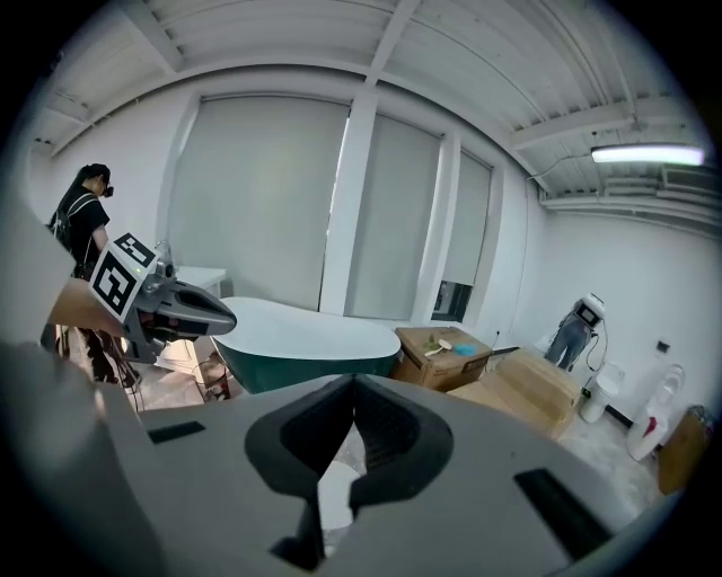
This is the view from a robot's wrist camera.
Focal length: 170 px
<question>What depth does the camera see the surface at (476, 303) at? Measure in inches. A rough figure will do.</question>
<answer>69 inches</answer>
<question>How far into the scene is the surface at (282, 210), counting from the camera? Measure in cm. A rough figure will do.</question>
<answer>118 centimetres</answer>
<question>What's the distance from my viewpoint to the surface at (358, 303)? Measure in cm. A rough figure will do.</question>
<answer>153 centimetres</answer>
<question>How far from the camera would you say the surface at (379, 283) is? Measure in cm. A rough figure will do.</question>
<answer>153 centimetres</answer>
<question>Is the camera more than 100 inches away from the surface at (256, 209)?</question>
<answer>No</answer>
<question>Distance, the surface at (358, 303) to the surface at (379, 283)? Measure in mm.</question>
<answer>268 millimetres</answer>
